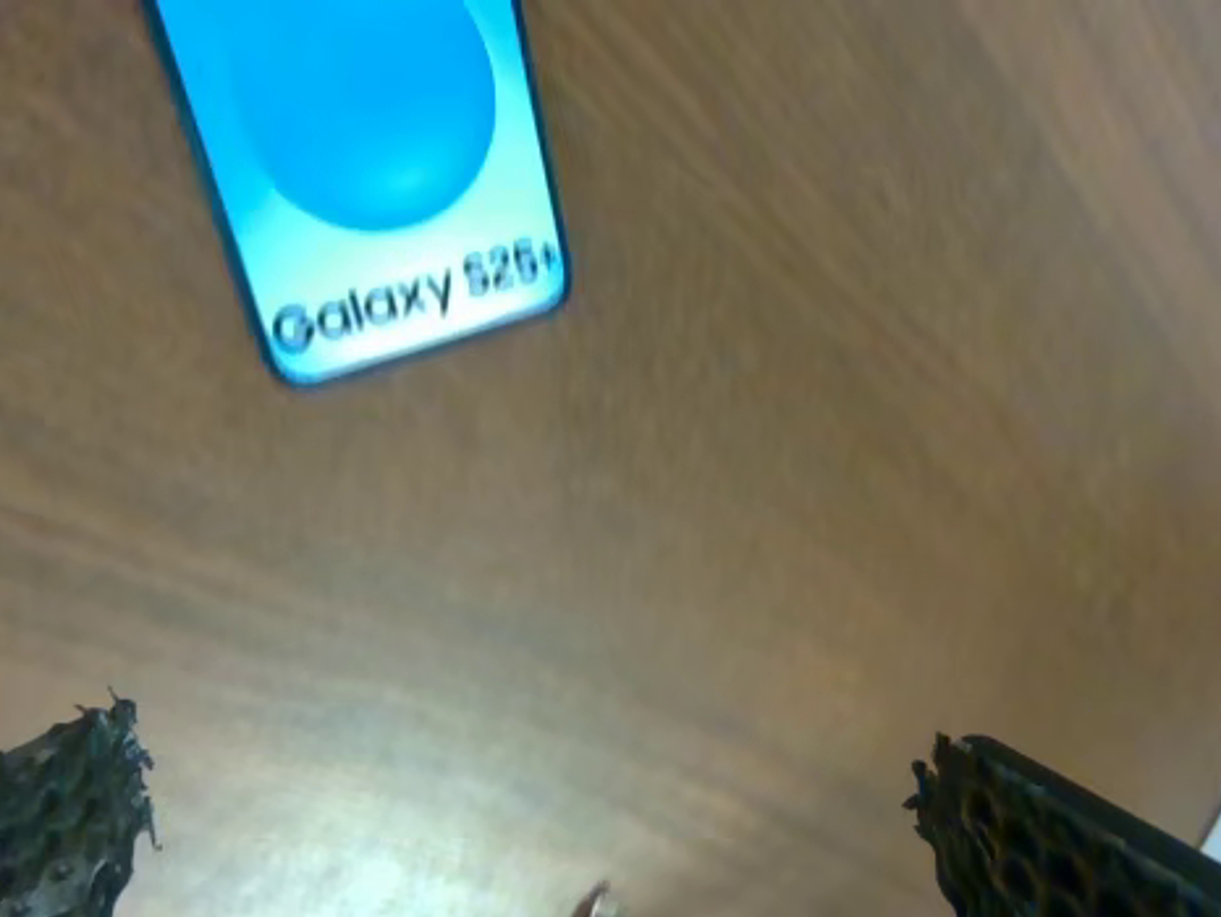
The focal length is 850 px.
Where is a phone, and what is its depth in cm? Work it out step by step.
Position in the image: (357, 100)
Edges: (214, 197), (535, 99)
Size in pixels = sqrt((535 - 214)**2 + (197 - 99)**2) = 336 px
True size ~ 7.5 cm
Distance from the camera = focal length * true size / size in pixels = 850 * 7.5 / 336 = 19.0 cm
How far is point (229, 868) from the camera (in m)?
0.21
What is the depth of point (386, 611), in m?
0.22
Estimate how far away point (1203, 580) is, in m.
0.42
